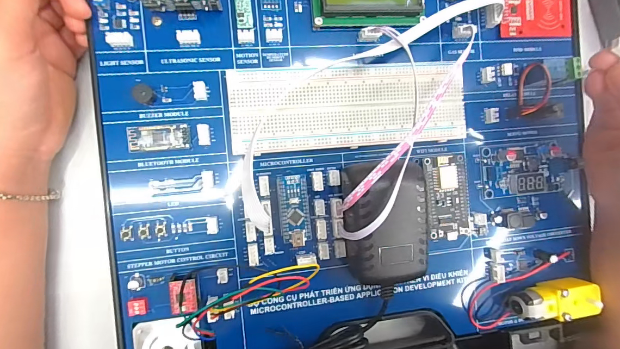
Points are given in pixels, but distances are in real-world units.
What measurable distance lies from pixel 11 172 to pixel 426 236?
0.819 ft

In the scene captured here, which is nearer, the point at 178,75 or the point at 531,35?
the point at 178,75

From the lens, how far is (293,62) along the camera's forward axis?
22.4cm

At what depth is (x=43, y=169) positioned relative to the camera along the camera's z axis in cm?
21.3

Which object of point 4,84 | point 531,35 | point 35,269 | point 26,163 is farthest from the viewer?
point 531,35

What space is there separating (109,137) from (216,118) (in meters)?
0.068

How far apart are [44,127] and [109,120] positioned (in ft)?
0.116

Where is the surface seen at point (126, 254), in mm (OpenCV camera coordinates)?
(-119, 52, 211)

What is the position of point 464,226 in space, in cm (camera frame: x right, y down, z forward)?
(11.0, 3.7, 23.2)

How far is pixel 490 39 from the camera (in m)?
0.246

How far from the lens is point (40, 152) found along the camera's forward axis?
0.204 metres

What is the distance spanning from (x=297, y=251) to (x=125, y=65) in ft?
0.545

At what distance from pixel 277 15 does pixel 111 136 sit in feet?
0.442

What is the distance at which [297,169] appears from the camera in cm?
22.7

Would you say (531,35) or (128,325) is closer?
(128,325)

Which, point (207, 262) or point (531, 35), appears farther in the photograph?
point (531, 35)

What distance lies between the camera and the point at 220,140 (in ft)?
0.720

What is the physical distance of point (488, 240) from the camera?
0.817 feet

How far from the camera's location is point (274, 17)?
0.722 feet

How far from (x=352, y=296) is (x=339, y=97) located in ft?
0.463

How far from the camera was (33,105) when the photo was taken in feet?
0.606

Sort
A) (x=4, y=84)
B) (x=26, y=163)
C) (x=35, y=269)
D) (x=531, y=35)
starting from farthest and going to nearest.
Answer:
(x=531, y=35) → (x=35, y=269) → (x=26, y=163) → (x=4, y=84)

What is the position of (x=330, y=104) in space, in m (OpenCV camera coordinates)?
(0.014, -0.047, 0.220)
